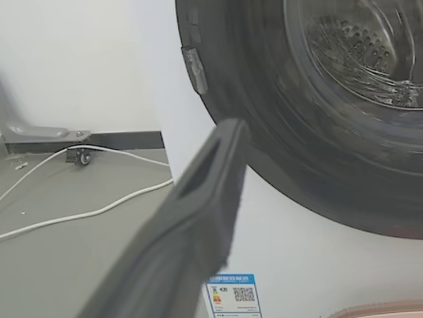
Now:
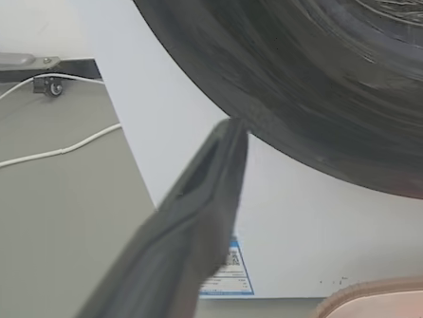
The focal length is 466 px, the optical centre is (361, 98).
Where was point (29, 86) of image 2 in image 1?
[63, 156]
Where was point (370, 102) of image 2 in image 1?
[357, 162]
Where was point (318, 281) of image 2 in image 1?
[318, 316]
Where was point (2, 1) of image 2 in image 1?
[45, 82]
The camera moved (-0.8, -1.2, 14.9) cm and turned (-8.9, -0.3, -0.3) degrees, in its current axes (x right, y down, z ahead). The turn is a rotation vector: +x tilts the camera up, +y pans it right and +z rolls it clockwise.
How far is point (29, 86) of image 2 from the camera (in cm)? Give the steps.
Match in image 1: (63, 156)
Lens distortion: too large to triangulate
Depth ≈ 105.1 cm
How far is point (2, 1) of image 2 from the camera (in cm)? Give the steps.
Match in image 1: (45, 82)
Lens distortion: too large to triangulate
Depth ≈ 96.8 cm
